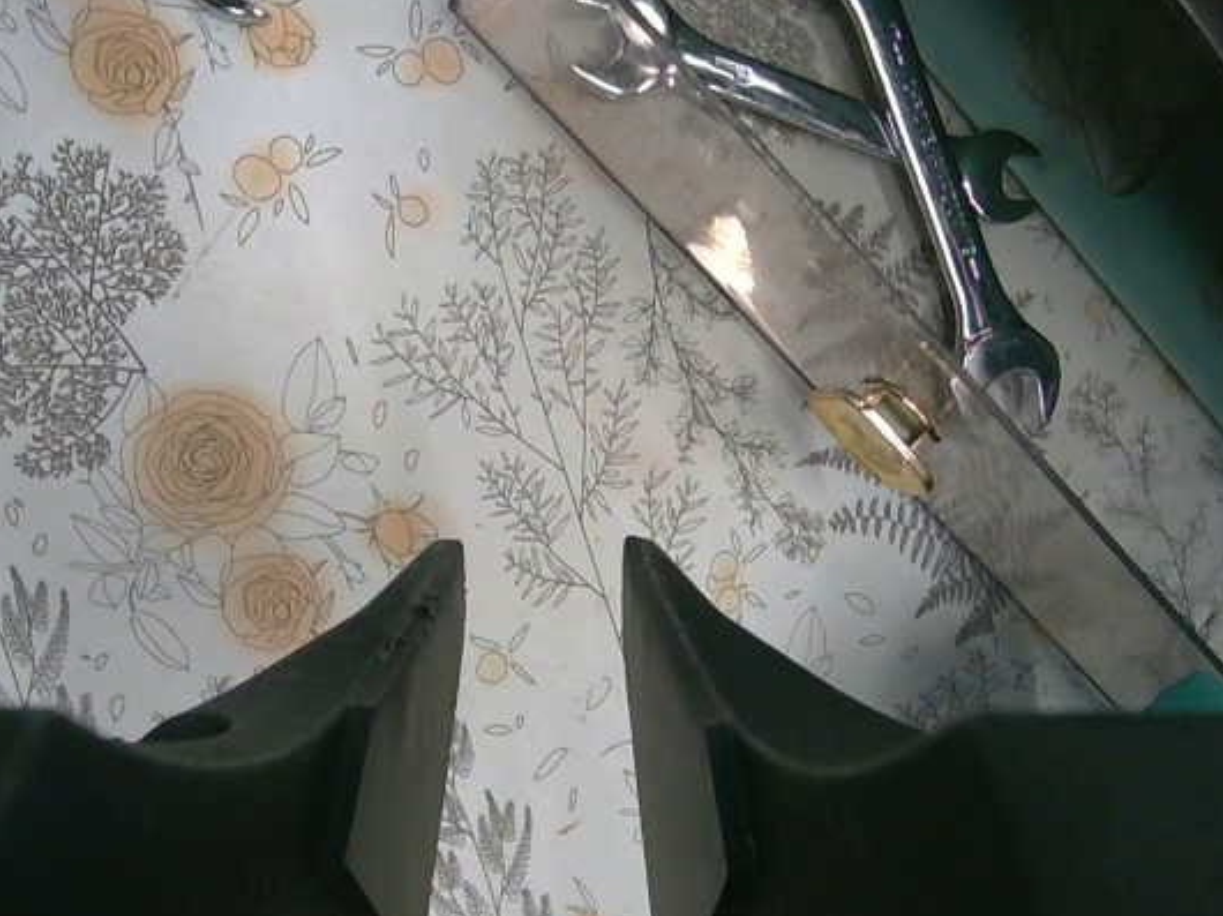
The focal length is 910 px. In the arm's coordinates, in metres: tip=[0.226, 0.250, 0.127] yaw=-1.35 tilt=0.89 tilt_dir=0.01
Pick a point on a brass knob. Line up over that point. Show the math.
Brass knob: at (880, 423)
Going straight down, the gripper lands at: (448, 509)
Gap right in the image ~ 0.103 m
Gap up in the image ~ 0.024 m
Image right, in the arm's axes = (cos(yaw), sin(yaw)) = (cos(-1.35), sin(-1.35)) = (0.219, -0.976)
Image up, in the arm's axes = (-sin(yaw), cos(yaw)) = (0.976, 0.219)
Move = gap right * image right + gap up * image up = 0.103 * (0.219, -0.976) + 0.024 * (0.976, 0.219) = (0.046, -0.095) m
New position = tip + move = (0.226, 0.250) + (0.046, -0.095) = (0.272, 0.155) m
Distance to move = sqrt(0.046**2 + (-0.095)**2) = 0.106 m
Lined up already (within 0.02 m)? 0.106 >= 0.02, so no
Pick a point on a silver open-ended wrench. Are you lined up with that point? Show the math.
Silver open-ended wrench: at (1014, 363)
Going straight down, the gripper lands at: (448, 509)
Gap right in the image ~ 0.175 m
Gap up in the image ~ 0.044 m
Image right, in the arm's axes = (cos(yaw), sin(yaw)) = (cos(-1.35), sin(-1.35)) = (0.219, -0.976)
Image up, in the arm's axes = (-sin(yaw), cos(yaw)) = (0.976, 0.219)
Move = gap right * image right + gap up * image up = 0.175 * (0.219, -0.976) + 0.044 * (0.976, 0.219) = (0.081, -0.161) m
New position = tip + move = (0.226, 0.250) + (0.081, -0.161) = (0.307, 0.089) m
Distance to move = sqrt(0.081**2 + (-0.161)**2) = 0.180 m
Lined up (within 0.02 m)? 0.180 >= 0.02, so no
